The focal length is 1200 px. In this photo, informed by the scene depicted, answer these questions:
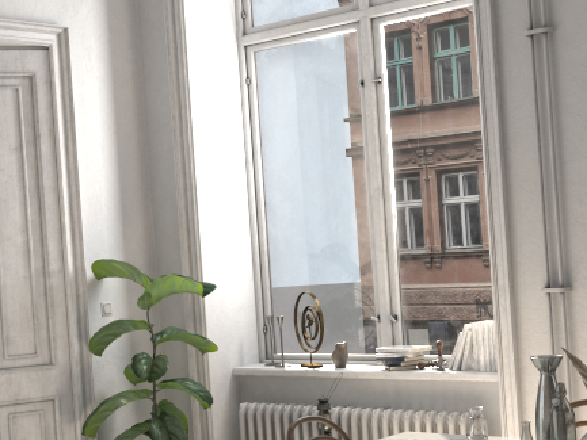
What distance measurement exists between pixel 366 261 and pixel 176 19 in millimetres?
1754

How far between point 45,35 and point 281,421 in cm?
250

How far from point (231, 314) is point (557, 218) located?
7.21ft

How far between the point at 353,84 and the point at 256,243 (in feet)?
3.65

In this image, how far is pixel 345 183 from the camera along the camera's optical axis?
22.6 ft

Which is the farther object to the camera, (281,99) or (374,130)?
(281,99)

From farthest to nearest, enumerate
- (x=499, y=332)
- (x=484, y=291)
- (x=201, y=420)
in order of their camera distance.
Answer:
(x=201, y=420) > (x=484, y=291) > (x=499, y=332)

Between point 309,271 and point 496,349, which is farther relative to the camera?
point 309,271

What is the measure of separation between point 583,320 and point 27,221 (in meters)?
2.89

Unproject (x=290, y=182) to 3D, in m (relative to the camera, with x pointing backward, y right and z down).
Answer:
(-7.10, -0.02, -0.22)

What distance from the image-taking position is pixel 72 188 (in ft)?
21.5

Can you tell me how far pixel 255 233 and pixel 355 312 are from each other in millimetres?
807

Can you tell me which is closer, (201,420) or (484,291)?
(484,291)

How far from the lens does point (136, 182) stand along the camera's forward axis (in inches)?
275

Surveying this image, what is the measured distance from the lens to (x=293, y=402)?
269 inches

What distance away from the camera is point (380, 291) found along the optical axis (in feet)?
22.0

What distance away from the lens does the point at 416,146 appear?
6.60m

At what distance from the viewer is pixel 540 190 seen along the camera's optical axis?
5.59m

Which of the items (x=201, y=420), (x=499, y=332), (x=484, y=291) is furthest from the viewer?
(x=201, y=420)

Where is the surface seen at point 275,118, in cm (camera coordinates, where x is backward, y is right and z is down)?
(-715, -11, -60)

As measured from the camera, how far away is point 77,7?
6710 millimetres

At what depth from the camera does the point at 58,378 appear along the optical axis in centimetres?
645

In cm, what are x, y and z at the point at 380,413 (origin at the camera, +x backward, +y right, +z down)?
(-632, 45, 101)
